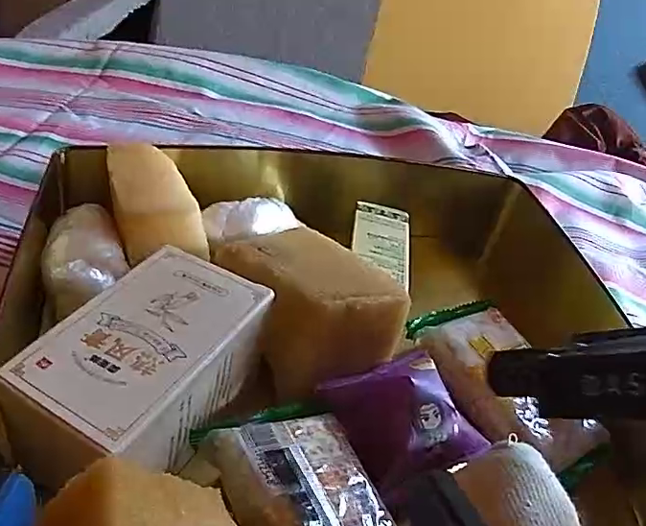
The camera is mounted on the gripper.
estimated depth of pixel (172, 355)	17.9cm.
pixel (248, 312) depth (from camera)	20.4cm.
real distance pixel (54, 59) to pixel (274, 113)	20.7cm.
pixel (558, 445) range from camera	23.0cm.
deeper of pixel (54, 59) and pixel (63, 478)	Pixel (54, 59).
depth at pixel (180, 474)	18.8cm.
